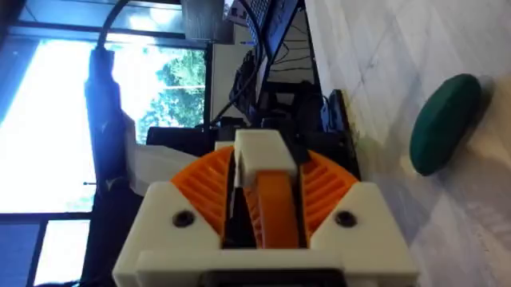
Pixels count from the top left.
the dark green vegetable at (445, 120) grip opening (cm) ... 3.7
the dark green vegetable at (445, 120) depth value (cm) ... 21.8
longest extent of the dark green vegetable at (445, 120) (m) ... 0.082
